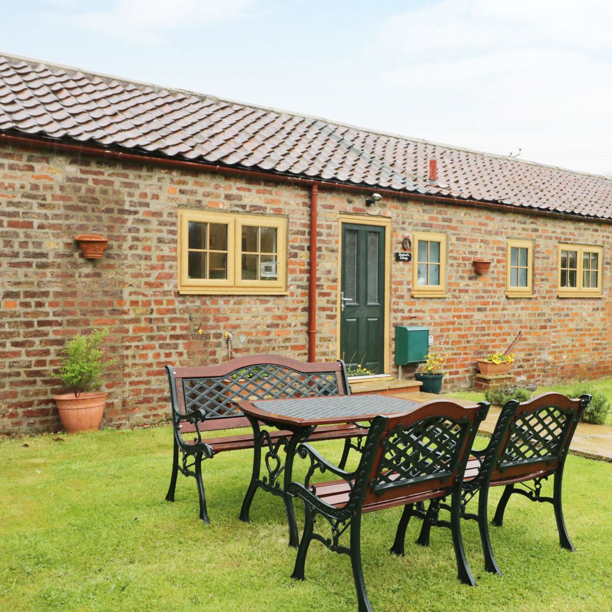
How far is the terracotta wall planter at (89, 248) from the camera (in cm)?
725.8
